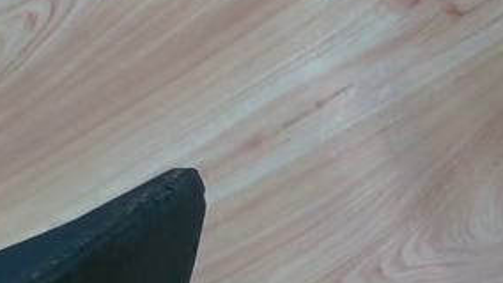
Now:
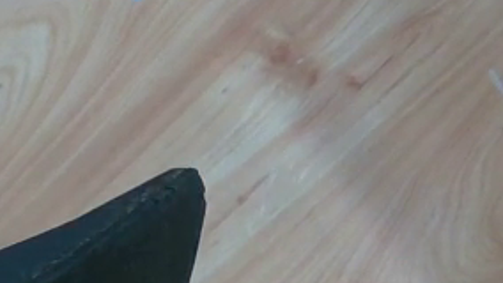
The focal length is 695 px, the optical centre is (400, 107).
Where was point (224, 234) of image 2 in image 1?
[296, 133]
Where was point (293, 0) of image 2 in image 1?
out of view
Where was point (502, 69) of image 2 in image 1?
out of view
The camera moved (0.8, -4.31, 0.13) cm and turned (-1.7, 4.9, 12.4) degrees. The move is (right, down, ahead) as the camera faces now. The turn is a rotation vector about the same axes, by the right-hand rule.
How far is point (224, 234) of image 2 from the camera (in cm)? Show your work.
In image 1: (296, 133)
Lens distortion: small
Without the rotation = (296, 133) rotated by (1.7, -4.9, -12.4) degrees = (241, 141)
Disparity in y = 141 - 234 = -93 px
Pixels from centre = 141 - 107 = 34 px
Depth = (focal length · move down - pixels from centre · move ahead) / disparity = (695 · (-4.31) - 34 · 0.13) / (-93) = (-2995.45 - 4.42) / (-93) = -2999.87 / (-93) = 32.3 cm
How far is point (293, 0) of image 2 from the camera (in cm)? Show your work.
In image 1: out of view, so can't triangulate
Depth ≈ 31.2 cm
